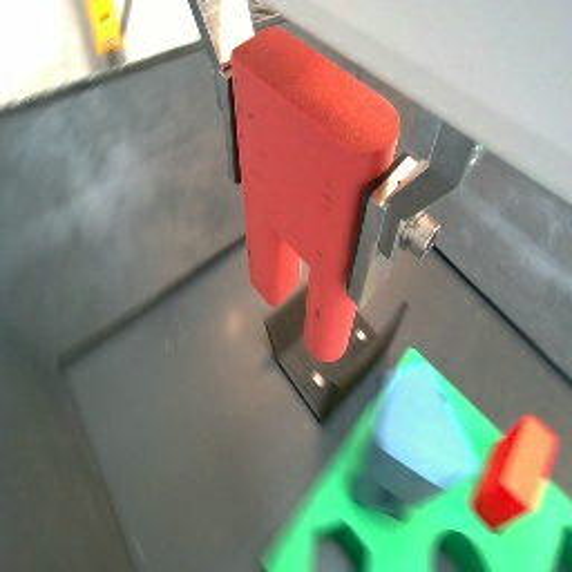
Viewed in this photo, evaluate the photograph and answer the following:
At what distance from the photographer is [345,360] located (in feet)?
1.394

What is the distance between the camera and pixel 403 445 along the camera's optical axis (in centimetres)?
23.2

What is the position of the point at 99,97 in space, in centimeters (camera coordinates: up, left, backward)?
(17.1, 21.4, -41.2)

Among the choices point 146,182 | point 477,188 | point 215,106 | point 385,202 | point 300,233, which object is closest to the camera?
point 385,202

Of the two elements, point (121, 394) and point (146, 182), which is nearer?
point (121, 394)

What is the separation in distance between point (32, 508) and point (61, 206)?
237mm

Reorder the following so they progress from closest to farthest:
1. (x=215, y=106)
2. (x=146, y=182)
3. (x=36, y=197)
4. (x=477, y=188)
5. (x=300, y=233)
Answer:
(x=300, y=233)
(x=36, y=197)
(x=146, y=182)
(x=215, y=106)
(x=477, y=188)

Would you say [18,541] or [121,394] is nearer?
[18,541]

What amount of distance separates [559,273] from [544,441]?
0.242m

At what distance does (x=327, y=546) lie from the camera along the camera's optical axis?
33.1 cm

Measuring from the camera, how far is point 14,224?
1.218 ft

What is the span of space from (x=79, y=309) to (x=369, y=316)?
0.360 m

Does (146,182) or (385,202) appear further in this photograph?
(146,182)

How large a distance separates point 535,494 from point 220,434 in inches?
11.26

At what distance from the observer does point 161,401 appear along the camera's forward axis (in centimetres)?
39.1

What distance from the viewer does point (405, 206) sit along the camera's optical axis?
10.1cm

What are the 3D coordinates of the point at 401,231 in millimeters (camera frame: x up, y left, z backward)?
(13, -37, -106)

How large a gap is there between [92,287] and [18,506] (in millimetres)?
189

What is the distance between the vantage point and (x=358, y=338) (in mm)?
440

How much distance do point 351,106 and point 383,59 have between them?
0.042m

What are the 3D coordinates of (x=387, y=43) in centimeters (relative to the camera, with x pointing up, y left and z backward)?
(3.6, -2.1, -6.8)

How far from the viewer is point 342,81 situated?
118mm

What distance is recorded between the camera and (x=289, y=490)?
1.171 ft
